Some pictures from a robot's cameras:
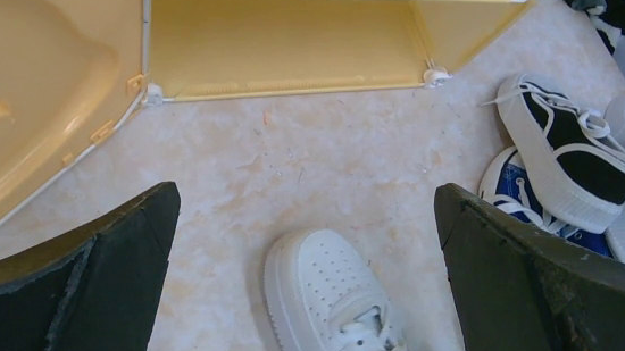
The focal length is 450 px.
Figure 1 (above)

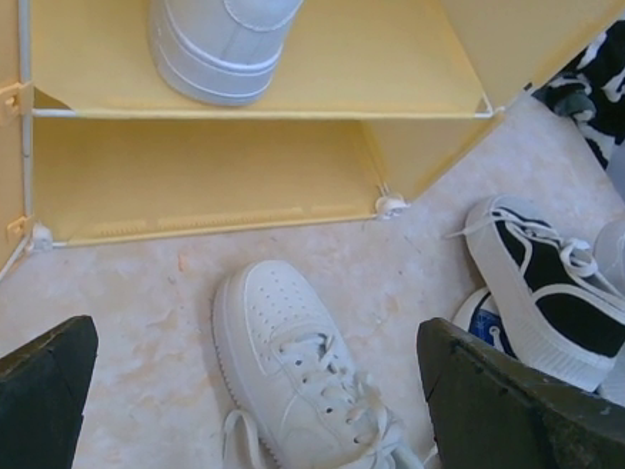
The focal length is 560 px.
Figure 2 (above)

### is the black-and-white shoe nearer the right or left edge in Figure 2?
Right.

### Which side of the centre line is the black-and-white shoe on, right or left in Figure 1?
Right.

